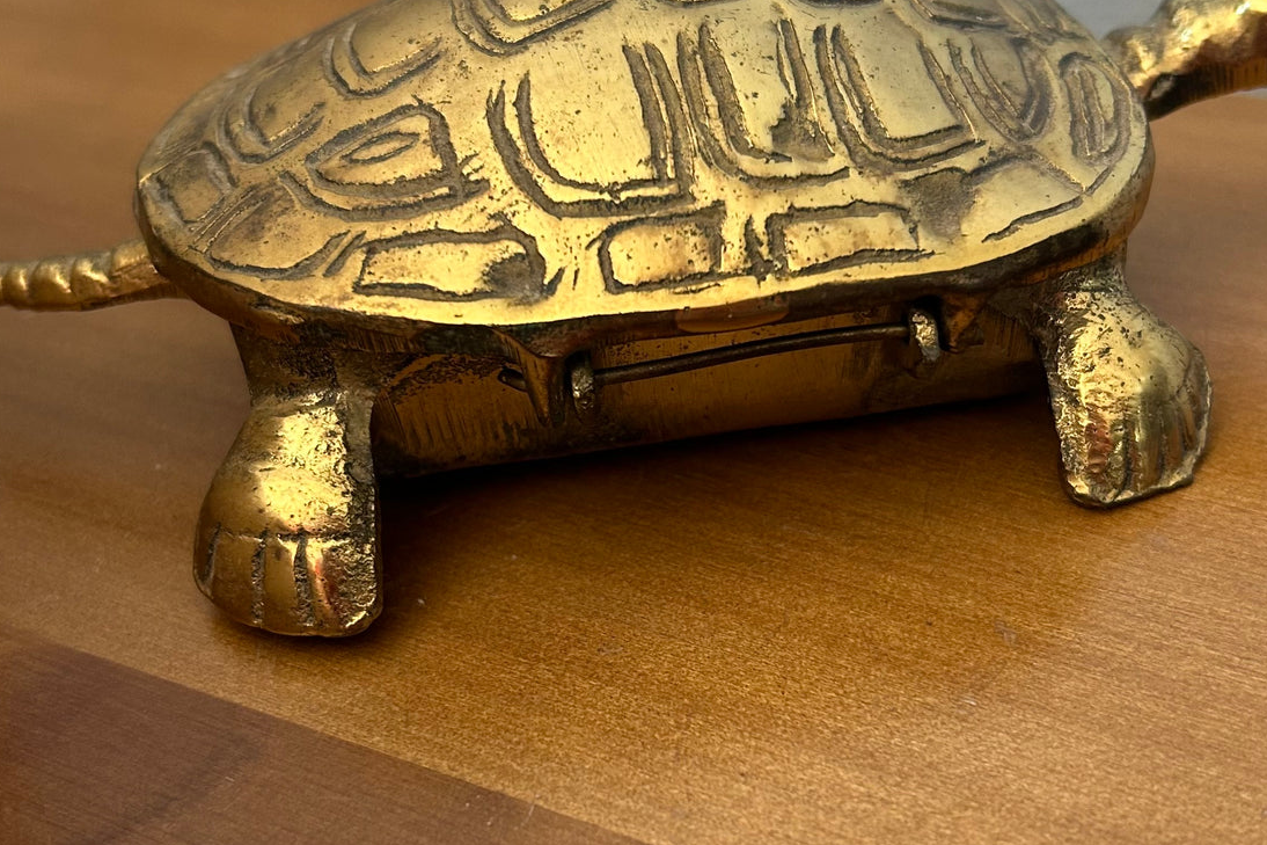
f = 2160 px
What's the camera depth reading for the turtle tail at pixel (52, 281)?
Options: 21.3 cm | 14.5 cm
21.3 cm
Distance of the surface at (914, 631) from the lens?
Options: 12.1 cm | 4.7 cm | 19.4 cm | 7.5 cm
19.4 cm
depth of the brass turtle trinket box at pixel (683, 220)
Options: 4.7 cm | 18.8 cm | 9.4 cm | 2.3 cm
18.8 cm
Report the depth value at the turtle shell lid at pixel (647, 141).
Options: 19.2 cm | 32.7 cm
19.2 cm
